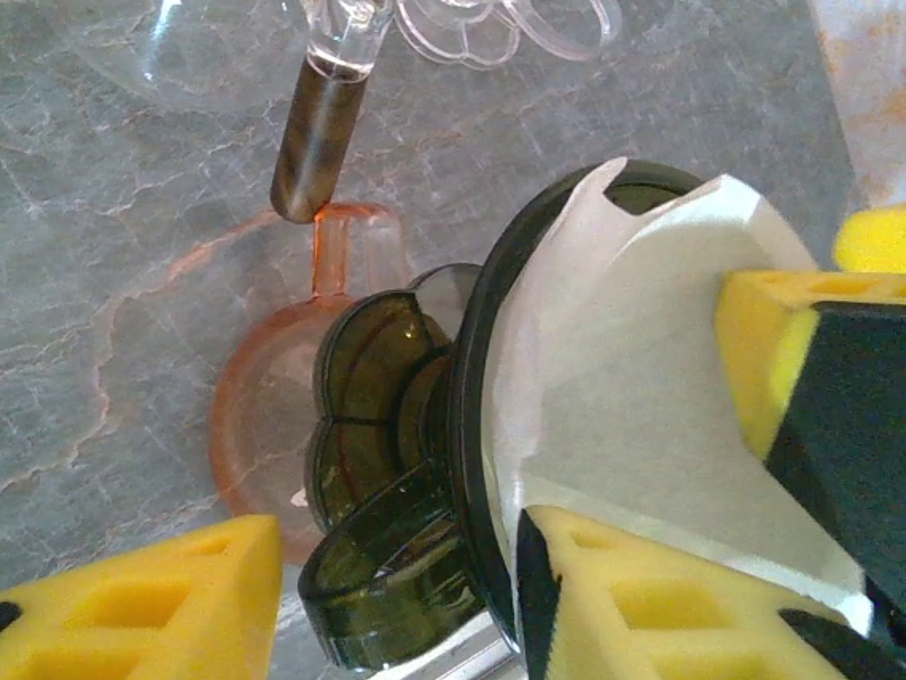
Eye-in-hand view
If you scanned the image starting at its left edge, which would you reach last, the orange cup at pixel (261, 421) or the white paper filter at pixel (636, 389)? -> The white paper filter
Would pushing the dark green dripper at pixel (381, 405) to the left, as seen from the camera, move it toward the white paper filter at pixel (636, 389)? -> No
